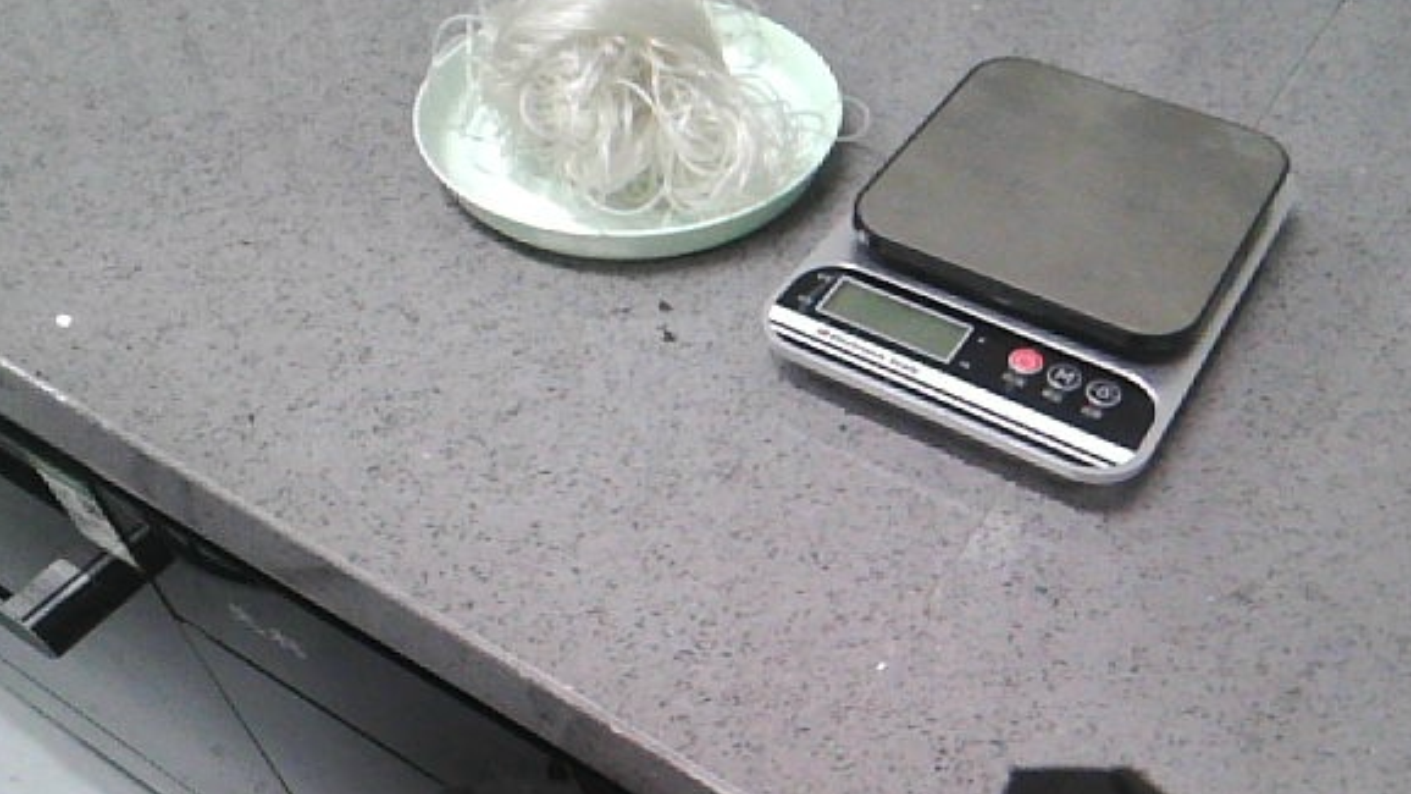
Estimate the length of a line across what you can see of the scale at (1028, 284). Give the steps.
True size ≈ 14.1 cm
Edge pixels: (870, 182), (1220, 330)
Size in the image = √((1220 - 870)² + (330 - 182)²) = 380 px
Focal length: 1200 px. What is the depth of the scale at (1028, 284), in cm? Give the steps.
Distance from the camera = focal length · true size / size in the image = 1200 · 14.1 / 380 = 44.5 cm
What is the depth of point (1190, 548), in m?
0.400
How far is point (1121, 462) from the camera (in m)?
0.395
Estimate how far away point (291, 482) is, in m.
0.413
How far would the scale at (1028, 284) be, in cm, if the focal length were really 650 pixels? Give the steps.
Distance from the camera = focal length · true size / size in the image = 650 · 14.1 / 380 = 24.1 cm
